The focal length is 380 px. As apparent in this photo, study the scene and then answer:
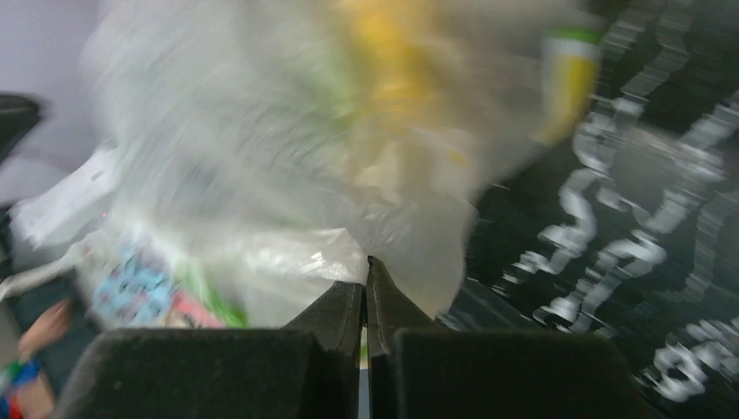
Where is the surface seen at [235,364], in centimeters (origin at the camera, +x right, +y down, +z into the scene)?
(-1.1, 1.3, 3.2)

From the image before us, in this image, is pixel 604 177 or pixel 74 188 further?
pixel 74 188

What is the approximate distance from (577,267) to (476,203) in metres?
0.088

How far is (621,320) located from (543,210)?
0.308 feet

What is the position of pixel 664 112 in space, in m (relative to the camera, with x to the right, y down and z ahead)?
(0.162, -0.056, 0.206)

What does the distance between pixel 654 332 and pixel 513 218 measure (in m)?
0.118

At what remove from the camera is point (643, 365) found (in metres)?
0.265

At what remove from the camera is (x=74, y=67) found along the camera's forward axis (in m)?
0.642

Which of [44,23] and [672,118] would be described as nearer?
[672,118]

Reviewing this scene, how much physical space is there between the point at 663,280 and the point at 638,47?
0.467ft

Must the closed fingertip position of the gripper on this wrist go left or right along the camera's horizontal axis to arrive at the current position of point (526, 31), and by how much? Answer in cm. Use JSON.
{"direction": "right", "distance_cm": 9.3}

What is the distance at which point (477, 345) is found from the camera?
0.108 feet

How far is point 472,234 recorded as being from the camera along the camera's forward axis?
12.84 inches

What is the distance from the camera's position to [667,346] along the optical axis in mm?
250

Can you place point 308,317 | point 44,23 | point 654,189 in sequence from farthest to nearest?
point 44,23
point 654,189
point 308,317

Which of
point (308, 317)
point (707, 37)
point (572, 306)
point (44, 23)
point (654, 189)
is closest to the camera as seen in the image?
point (308, 317)

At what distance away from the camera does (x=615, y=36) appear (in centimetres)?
20.8

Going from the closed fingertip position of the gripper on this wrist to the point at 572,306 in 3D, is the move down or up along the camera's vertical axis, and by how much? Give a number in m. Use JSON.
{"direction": "down", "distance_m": 0.052}

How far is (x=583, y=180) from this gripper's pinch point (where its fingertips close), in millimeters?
178

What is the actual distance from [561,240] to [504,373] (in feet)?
0.898

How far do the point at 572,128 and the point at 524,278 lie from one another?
0.126m

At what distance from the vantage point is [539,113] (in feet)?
0.786

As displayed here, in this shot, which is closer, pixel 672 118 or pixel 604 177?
pixel 672 118

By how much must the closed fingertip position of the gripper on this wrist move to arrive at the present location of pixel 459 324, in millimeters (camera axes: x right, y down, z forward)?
(91, 92, 228)

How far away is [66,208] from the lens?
1.576ft

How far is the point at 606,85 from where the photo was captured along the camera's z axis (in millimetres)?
220

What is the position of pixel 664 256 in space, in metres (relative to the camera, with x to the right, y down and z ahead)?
(0.182, 0.026, 0.231)
